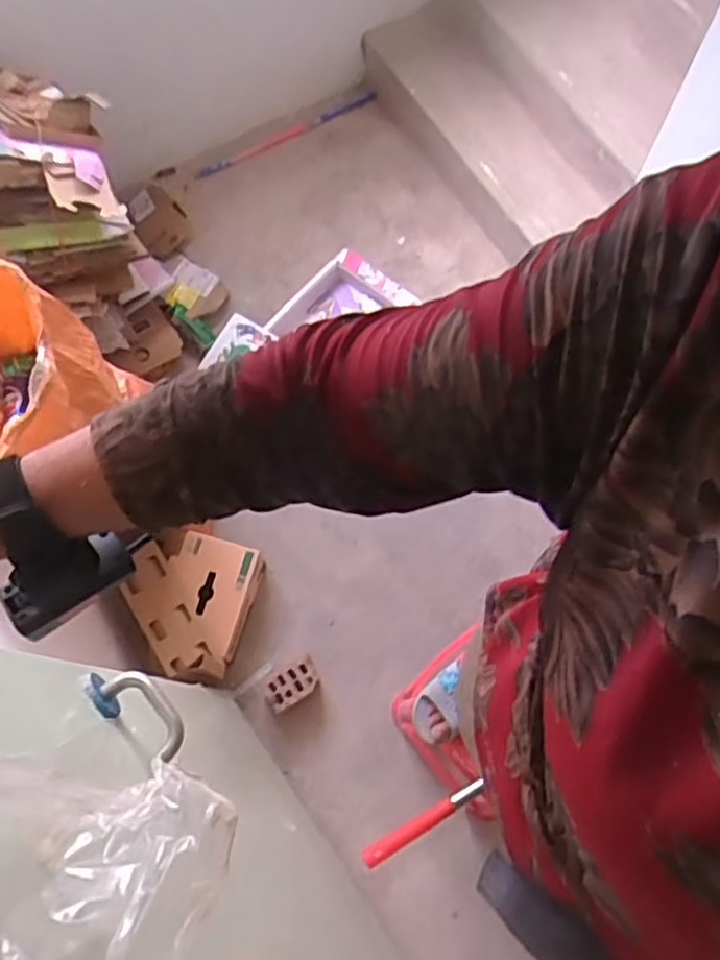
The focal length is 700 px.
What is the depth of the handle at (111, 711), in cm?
83.7
